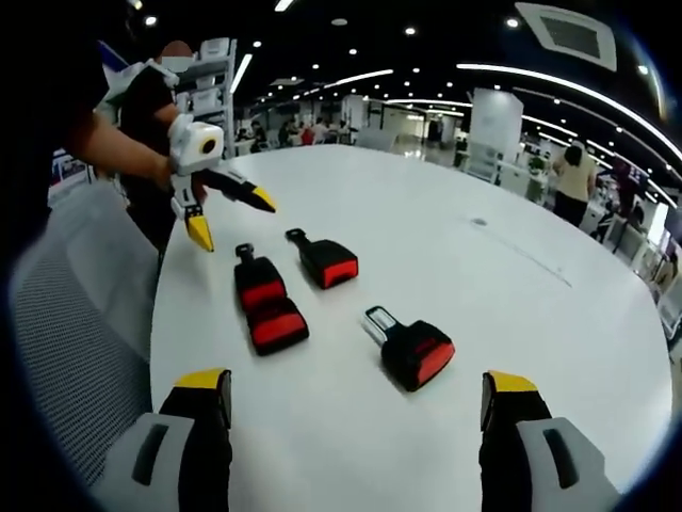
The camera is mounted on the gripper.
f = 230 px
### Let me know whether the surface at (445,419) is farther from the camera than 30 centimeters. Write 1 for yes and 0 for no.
0

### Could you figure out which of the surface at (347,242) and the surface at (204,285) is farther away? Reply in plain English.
Looks like the surface at (347,242).

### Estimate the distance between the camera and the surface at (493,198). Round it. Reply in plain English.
Around 67 centimeters.

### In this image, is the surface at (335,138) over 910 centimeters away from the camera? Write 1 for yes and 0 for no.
0

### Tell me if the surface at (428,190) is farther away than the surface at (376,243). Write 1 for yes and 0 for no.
1

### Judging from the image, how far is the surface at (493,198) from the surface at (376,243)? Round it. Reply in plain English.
61 centimeters or so.

